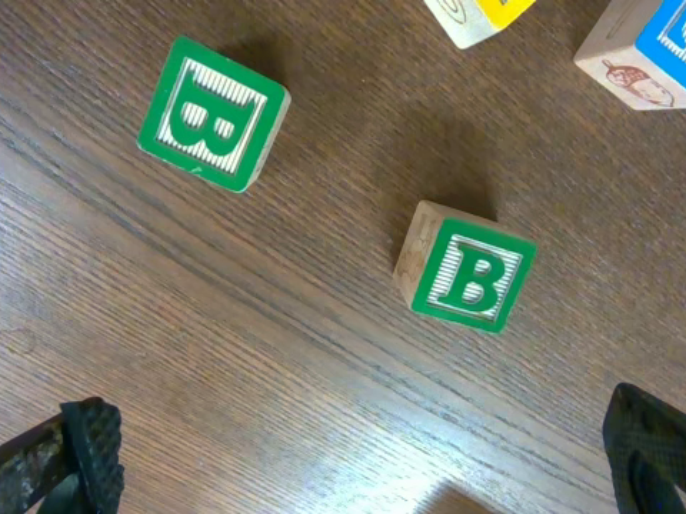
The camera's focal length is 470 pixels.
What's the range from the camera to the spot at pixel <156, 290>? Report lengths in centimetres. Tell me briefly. 16.2 cm or so.
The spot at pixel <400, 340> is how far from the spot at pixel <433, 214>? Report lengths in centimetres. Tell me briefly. About 5.6 cm.
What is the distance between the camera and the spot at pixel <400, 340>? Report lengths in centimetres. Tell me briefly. 17.3 cm or so.
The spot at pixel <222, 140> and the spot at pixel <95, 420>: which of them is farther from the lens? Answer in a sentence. The spot at pixel <222, 140> is farther.
